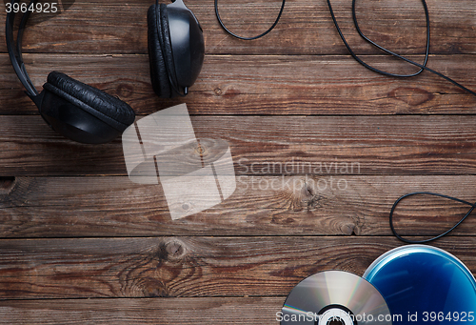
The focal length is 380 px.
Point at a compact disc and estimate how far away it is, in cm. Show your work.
Position in the image: (334, 301)
Endpoints: (285, 301), (386, 303)
Apparent size = √((386 - 285)² + (303 - 301)²) = 101 px
True size ≈ 11.0 cm
Distance = focal length · true size / apparent size = 380 · 11.0 / 101 = 41.4 cm
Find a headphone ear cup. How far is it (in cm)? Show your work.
Position in the image: (83, 111)
Endpoints: (43, 93), (126, 128)
Apparent size = √((126 - 43)² + (128 - 93)²) = 90 px
True size ≈ 8.7 cm
Distance = focal length · true size / apparent size = 380 · 8.7 / 90 = 36.7 cm
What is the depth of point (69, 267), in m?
0.436
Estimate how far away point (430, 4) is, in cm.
44.7
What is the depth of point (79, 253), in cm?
43.6
